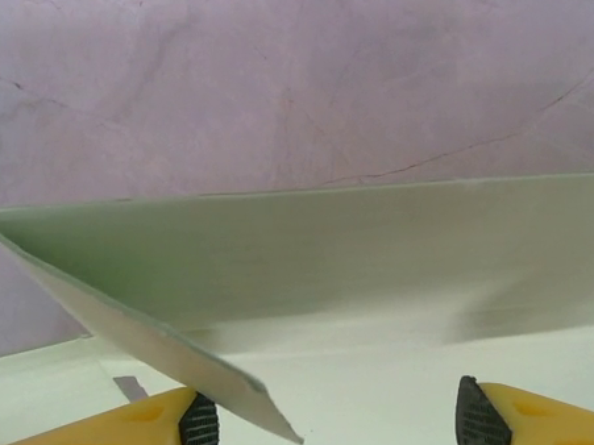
Q: What depth does the camera see the spot at pixel column 153, row 144 at?
A: 0.158 metres.
Q: Can you tell how far the spot at pixel column 312, row 52 is from the camera?
A: 0.141 metres.
Q: Assess if the spot at pixel column 4, row 20 is at a larger distance from the camera than the spot at pixel column 574, row 74. Write 1 for yes and 0 for no.
A: 1
Q: How much distance separates the camera from the spot at pixel column 208, row 396?
A: 0.088 metres.
Q: In terms of distance from the camera, does the spot at pixel column 111, row 427 exceed the spot at pixel column 518, row 84? Write 1 for yes and 0 for no.
A: 0
Q: How long would a straight line from the spot at pixel column 4, row 20 to the spot at pixel column 518, row 84 be?
A: 0.147 metres.
